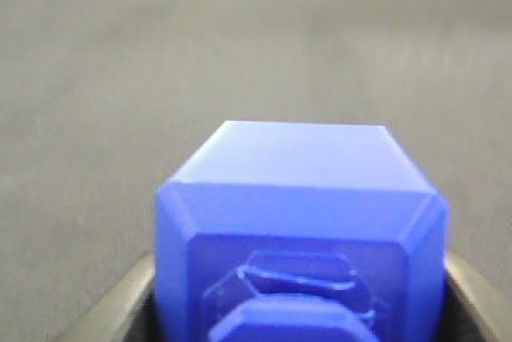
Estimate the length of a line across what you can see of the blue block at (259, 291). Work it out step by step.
Real span ≈ 4.7 cm
Edges: (155, 289), (442, 295)
Apparent span = √((442 - 155)² + (295 - 289)²) = 287 px
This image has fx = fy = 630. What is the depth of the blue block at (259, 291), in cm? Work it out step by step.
Distance = focal length · real span / apparent span = 630 · 4.7 / 287 = 10.3 cm
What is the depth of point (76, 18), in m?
0.660
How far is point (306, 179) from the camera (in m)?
0.108
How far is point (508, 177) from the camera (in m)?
0.463
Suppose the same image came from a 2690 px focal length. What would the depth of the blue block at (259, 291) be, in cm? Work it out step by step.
Distance = focal length · real span / apparent span = 2690 · 4.7 / 287 = 44.1 cm
